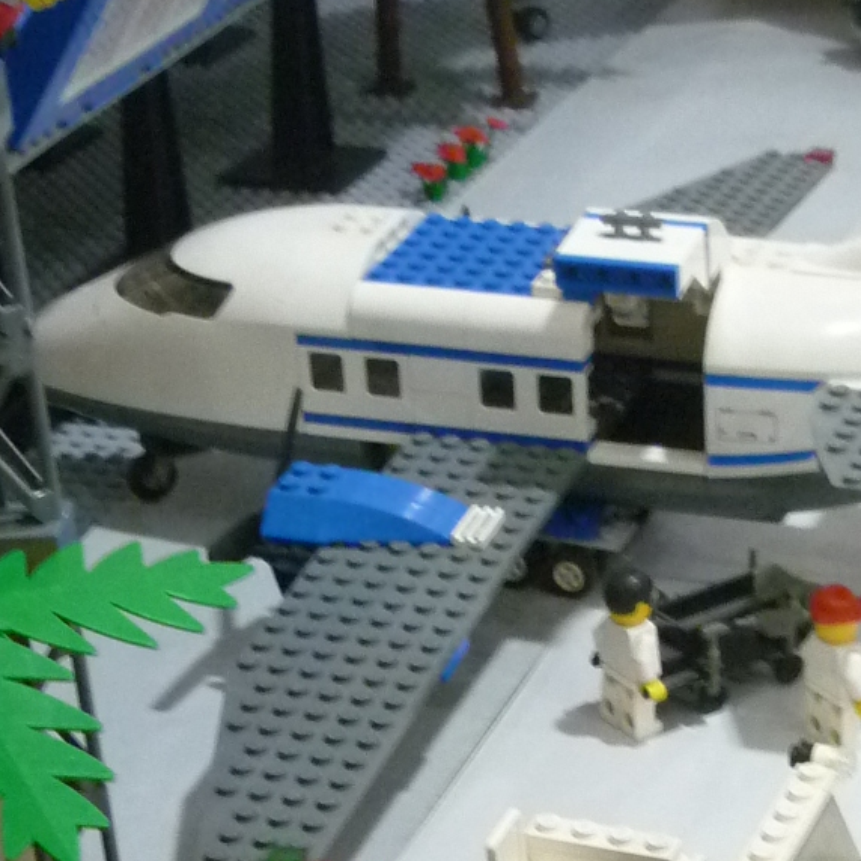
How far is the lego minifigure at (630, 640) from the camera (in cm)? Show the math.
Edge pixels: (618, 563), (638, 740)
True span: about 4.5 cm
Span in pixels = sqrt((638 - 618)^2 + (740 - 563)^2) = 178 px
Focal length: about 2940 px
Depth = focal length * true span / span in pixels = 2940 * 4.5 / 178 = 74.3 cm
